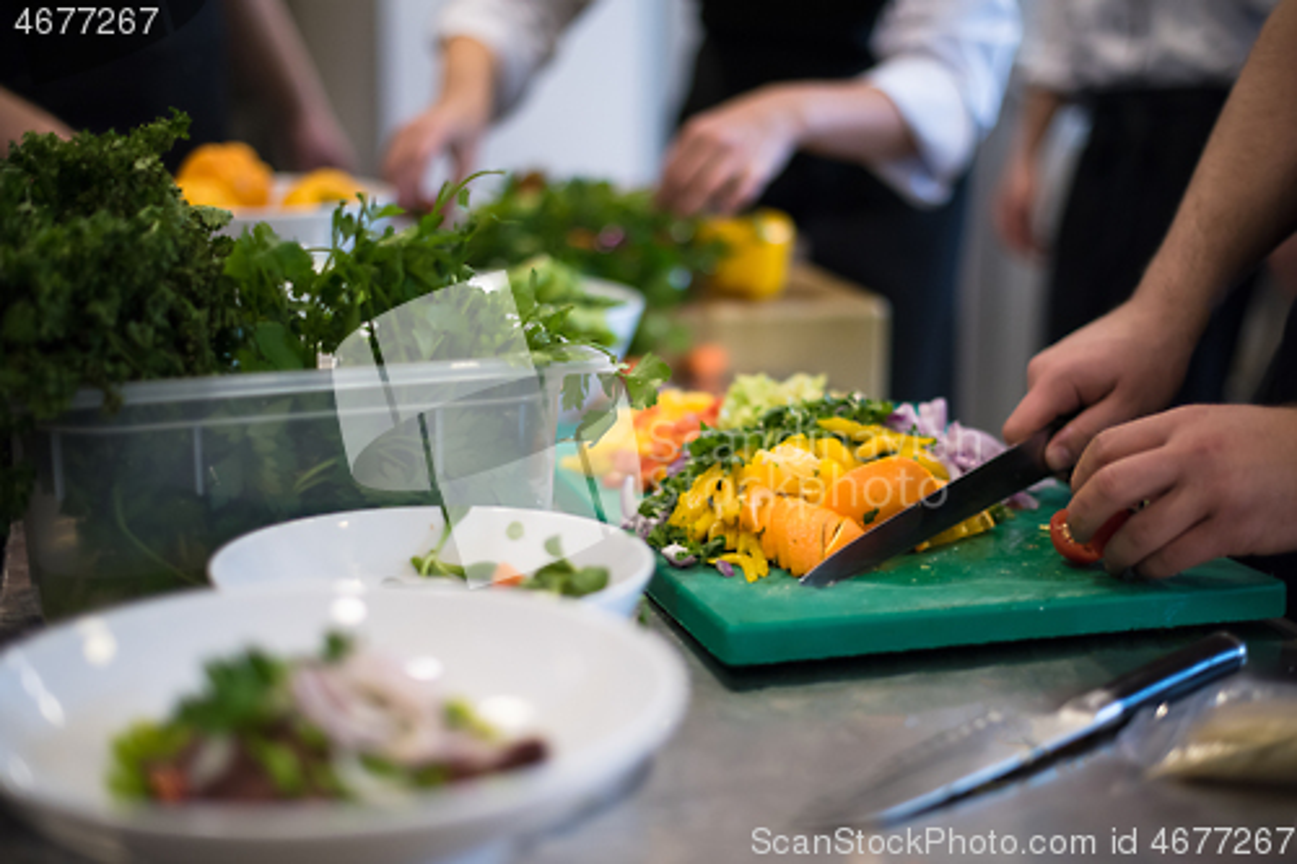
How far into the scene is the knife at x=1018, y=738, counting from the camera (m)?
About 0.75 meters.
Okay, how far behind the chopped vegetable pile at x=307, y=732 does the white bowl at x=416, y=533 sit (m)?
Around 0.25 meters, I think.
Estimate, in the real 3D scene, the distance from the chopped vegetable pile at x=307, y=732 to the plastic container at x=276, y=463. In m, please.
~0.24 meters
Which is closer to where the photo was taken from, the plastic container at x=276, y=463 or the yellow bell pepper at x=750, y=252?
It's the plastic container.
